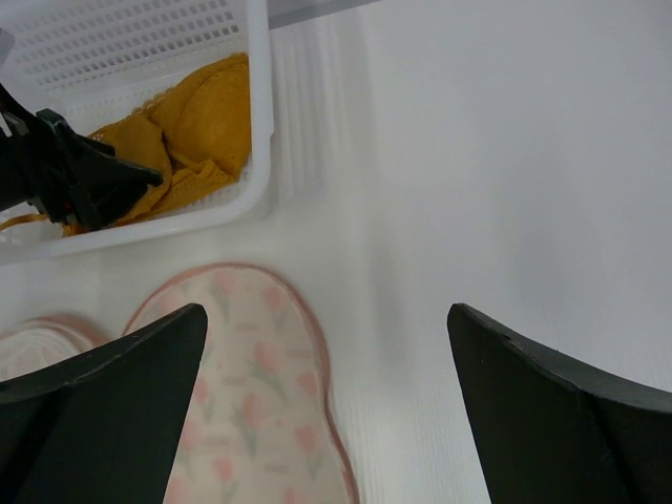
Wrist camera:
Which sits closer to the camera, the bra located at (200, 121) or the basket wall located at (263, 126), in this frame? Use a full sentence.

Between the bra located at (200, 121) and the basket wall located at (263, 126), the lens is nearest to the basket wall.

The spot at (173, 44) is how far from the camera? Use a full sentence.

From where the picture was taken, the spot at (173, 44) is about 0.450 metres away.

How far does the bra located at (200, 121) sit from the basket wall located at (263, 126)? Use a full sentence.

In the real scene, the basket wall located at (263, 126) and the bra located at (200, 121) are separated by 0.136 metres, point to point.

